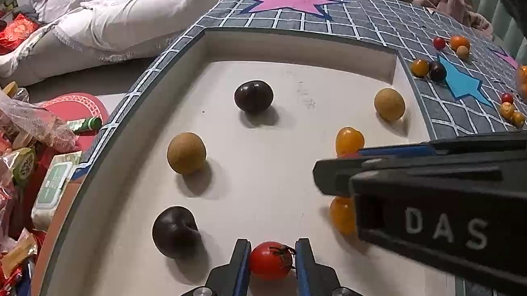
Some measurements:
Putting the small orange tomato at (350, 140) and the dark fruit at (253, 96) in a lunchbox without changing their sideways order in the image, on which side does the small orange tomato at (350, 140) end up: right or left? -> right
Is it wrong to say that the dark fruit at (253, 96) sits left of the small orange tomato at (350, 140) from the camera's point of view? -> no
